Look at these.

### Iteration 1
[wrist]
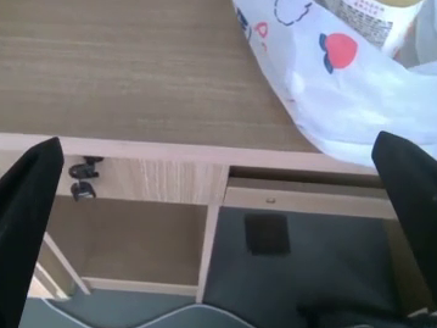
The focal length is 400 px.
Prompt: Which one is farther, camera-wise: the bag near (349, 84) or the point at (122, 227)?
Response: the point at (122, 227)


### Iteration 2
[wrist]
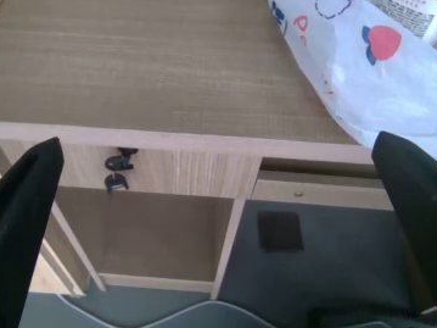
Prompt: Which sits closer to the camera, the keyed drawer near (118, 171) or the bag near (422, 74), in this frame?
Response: the bag

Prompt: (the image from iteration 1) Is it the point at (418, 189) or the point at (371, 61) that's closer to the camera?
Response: the point at (418, 189)

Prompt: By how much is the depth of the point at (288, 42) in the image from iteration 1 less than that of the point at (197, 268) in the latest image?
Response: 56.3 cm


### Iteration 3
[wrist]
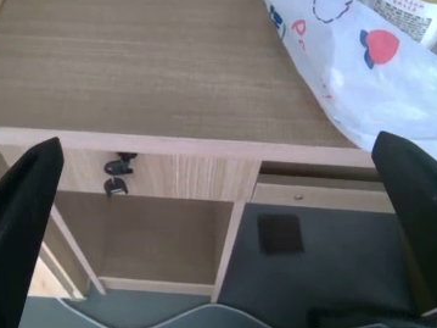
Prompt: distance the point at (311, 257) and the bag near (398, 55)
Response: 83.3 cm

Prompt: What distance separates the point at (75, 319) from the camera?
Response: 92.4 cm


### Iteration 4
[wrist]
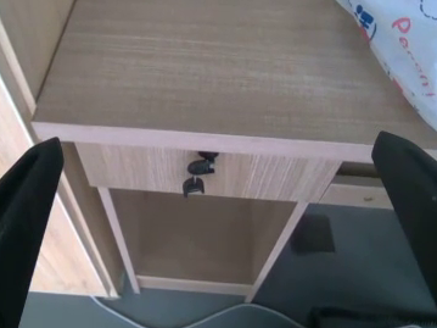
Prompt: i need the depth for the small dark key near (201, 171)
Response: 41.6 cm

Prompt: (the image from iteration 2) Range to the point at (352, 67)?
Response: 33.5 cm

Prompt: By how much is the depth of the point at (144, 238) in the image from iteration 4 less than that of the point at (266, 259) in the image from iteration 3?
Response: 14.2 cm

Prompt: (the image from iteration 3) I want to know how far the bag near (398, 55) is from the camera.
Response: 31.3 cm

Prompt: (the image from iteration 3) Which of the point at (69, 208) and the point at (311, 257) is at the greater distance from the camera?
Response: the point at (311, 257)

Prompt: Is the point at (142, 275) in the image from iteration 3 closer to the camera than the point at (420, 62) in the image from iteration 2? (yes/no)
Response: no

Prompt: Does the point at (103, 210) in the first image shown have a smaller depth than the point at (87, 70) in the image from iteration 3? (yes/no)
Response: no

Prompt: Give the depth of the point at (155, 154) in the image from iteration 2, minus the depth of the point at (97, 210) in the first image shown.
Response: -51.5 cm

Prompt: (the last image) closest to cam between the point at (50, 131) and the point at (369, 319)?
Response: the point at (50, 131)

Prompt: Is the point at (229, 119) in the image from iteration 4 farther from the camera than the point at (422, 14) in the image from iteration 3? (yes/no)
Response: yes

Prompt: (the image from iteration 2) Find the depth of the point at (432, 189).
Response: 10.6 cm

